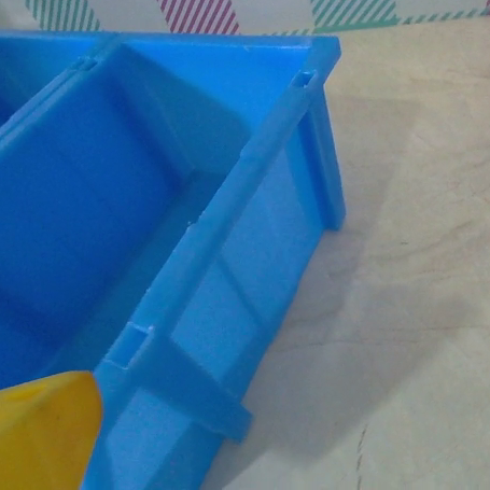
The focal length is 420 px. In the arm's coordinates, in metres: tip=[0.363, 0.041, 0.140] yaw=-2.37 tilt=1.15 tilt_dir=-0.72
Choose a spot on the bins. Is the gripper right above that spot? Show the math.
Bins: pixel (227, 232)
Going straight down, the gripper lands at: (360, 486)
Offset right in the picture ≈ -0.034 m
Offset up in the picture ≈ 0.068 m
Picture right, in the arm's axes = (cos(yaw), sin(yaw)) = (cos(-2.37), sin(-2.37)) = (-0.717, -0.697)
Picture up, in the arm's axes = (-sin(yaw), cos(yaw)) = (0.697, -0.717)
Move = offset right × picture right + offset up × picture up = -0.034 × (-0.717, -0.697) + 0.068 × (0.697, -0.717) = (0.072, -0.025) m
Target = tip + move = (0.363, 0.041) + (0.072, -0.025) = (0.435, 0.016) m
Length of the move = √(0.072² + (-0.025)²) = 0.076 m
Lined up (within 0.02 m)? 0.076 ≥ 0.02, so no
